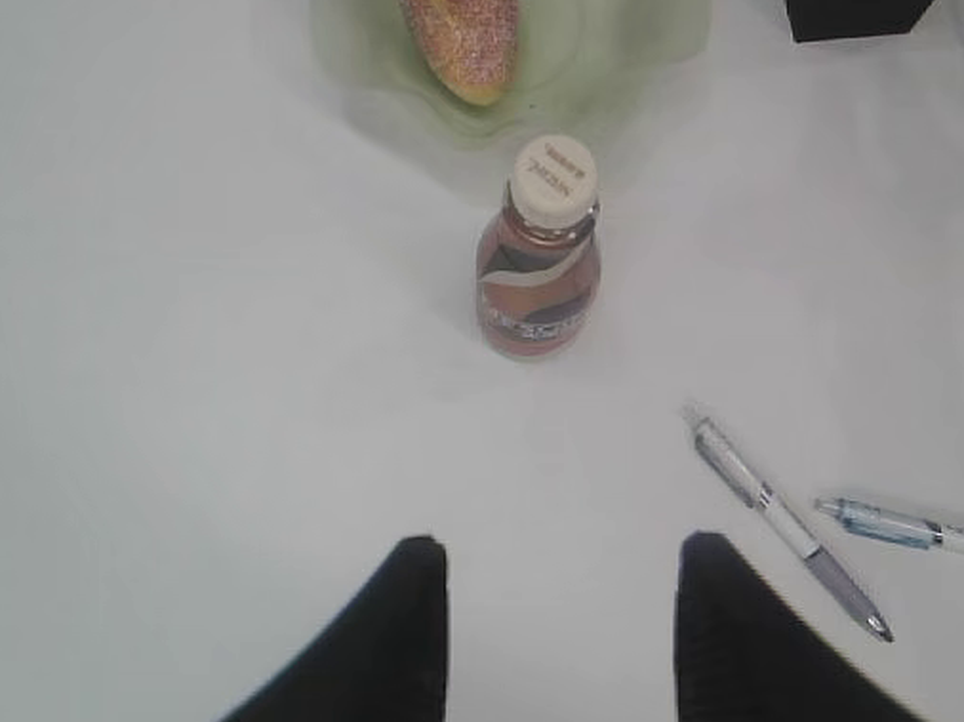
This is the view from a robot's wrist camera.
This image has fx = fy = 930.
The axial distance from the jaws to the grey pen at (711, 442) is 33 cm.
To grasp the grey pen at (711, 442), the jaws have to slide right.
